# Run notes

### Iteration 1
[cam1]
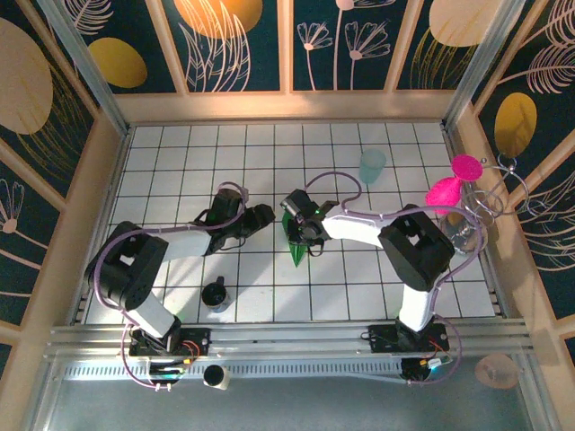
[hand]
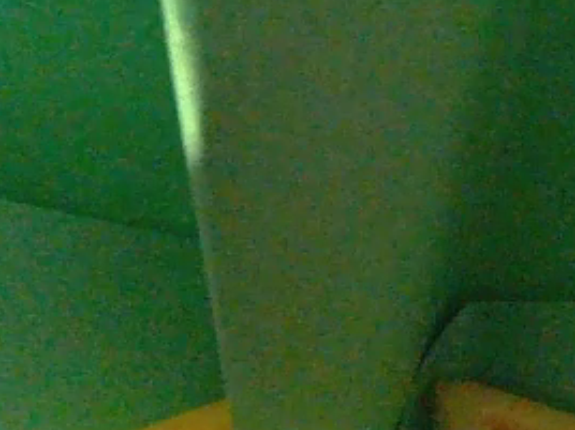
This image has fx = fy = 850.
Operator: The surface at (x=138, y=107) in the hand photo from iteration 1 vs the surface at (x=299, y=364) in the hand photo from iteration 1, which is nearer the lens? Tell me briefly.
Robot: The surface at (x=299, y=364) in the hand photo from iteration 1.
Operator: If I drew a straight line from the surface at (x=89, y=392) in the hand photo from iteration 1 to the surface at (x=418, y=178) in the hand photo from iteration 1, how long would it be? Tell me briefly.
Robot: They're about 4.9 cm apart.

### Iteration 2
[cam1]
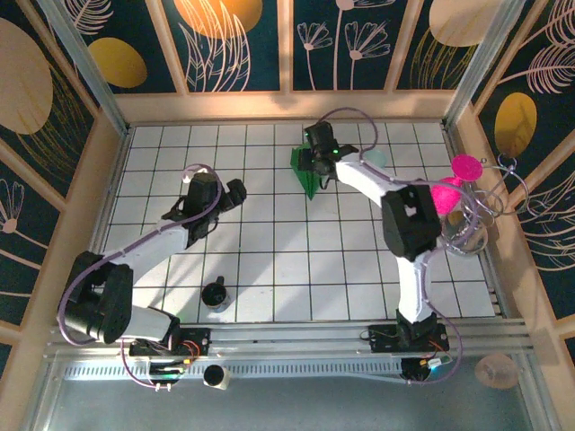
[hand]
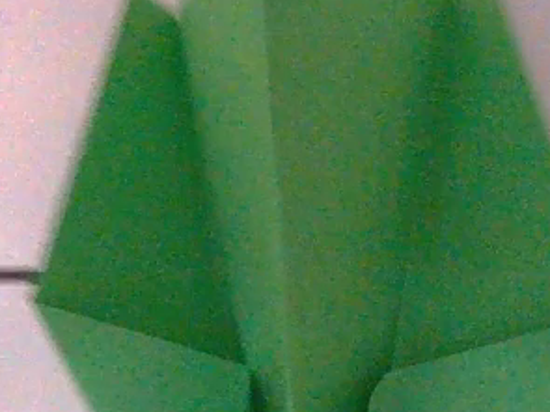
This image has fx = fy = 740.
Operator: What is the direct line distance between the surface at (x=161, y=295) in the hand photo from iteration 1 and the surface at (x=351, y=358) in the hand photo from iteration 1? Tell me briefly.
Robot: It comes to 3.0 cm.
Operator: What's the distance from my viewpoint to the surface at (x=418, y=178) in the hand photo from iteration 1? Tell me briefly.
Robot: It's 7.7 cm away.
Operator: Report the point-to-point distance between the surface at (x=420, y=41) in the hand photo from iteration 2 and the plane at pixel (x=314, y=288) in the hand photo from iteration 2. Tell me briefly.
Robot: 7.0 cm or so.
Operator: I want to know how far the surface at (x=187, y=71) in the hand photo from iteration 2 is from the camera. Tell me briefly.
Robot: 19.9 cm or so.
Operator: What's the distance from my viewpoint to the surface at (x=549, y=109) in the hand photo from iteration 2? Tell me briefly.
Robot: That's 19.6 cm.
